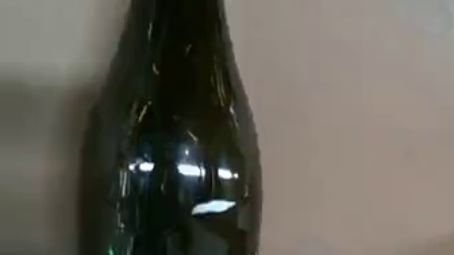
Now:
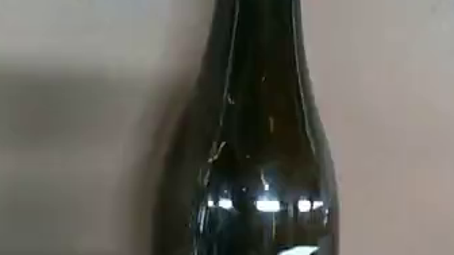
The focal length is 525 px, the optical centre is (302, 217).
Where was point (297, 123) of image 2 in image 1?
[213, 83]
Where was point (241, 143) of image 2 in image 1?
[157, 100]
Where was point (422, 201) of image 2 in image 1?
[357, 176]
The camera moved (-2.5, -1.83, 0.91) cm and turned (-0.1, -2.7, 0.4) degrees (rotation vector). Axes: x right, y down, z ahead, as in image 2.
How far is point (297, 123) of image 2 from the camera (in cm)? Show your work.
In image 1: (213, 83)
Lens distortion: small
Corrected for the turn = (213, 83) rotated by (0.1, 2.7, -0.4) degrees = (237, 83)
Parallax in x = 237 - 297 = -60 px
Pixels from centre = 237 - 302 = -65 px
Depth = (focal length × move right - pixels from centre × move ahead) / parallax = (525 × (-2.5) - (-65) × 0.91) / (-60) = (-1312.5 - (-59.15)) / (-60) = -1253.35 / (-60) = 20.9 cm
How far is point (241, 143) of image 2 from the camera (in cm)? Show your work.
In image 1: (157, 100)
Lens distortion: small
Corrected for the turn = (157, 100) rotated by (0.1, 2.7, -0.4) degrees = (182, 101)
Parallax in x = 182 - 241 = -59 px
Pixels from centre = 182 - 302 = -120 px
Depth = (focal length × move right - pixels from centre × move ahead) / parallax = (525 × (-2.5) - (-120) × 0.91) / (-59) = (-1312.5 - (-109.2)) / (-59) = -1203.3 / (-59) = 20.4 cm
